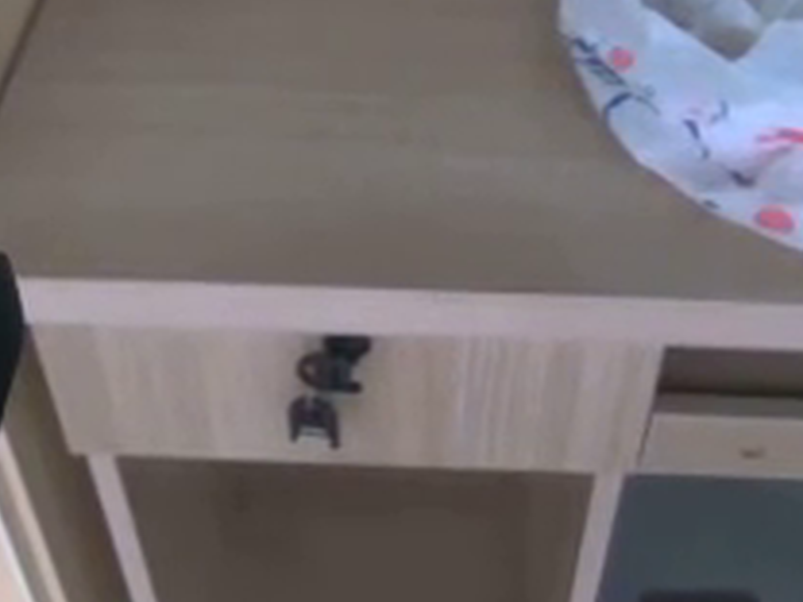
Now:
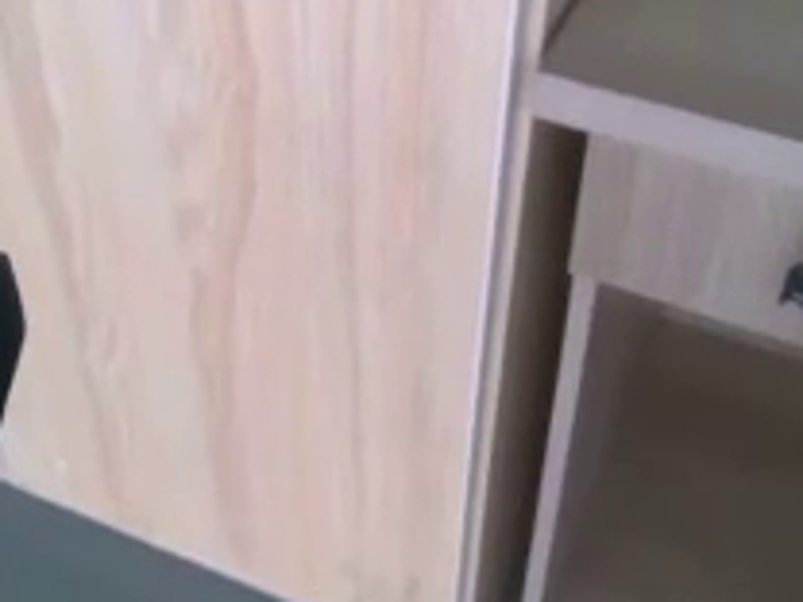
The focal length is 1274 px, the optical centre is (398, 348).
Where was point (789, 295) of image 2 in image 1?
[298, 430]
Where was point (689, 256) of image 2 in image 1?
[187, 410]
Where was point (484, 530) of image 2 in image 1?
out of view
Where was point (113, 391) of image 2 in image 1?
out of view
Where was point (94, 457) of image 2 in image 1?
out of view
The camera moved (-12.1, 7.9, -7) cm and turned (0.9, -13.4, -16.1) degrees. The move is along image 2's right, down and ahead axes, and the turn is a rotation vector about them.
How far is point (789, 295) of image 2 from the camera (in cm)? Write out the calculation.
In image 1: (298, 430)
Lens distortion: small
Corrected for the turn = (298, 430) rotated by (-0.9, 13.4, 16.1) degrees = (572, 461)
Shift in x = 572 − 789 = -217 px
Pixels from centre = 572 − 398 = 174 px
Depth = (focal length × move right − pixels from centre × move ahead) ÷ shift = (1274 × (-12.1) − 174 × (-7)) ÷ (-217) = (-15415.4 − (-1218)) ÷ (-217) = -14197.4 ÷ (-217) = 65.4 cm
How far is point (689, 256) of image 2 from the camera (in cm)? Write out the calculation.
In image 1: (187, 410)
Lens distortion: small
Corrected for the turn = (187, 410) rotated by (-0.9, 13.4, 16.1) degrees = (471, 410)
Shift in x = 471 − 689 = -218 px
Pixels from centre = 471 − 398 = 73 px
Depth = (focal length × move right − pixels from centre × move ahead) ÷ shift = (1274 × (-12.1) − 73 × (-7)) ÷ (-218) = (-15415.4 − (-511)) ÷ (-218) = -14904.4 ÷ (-218) = 68.4 cm
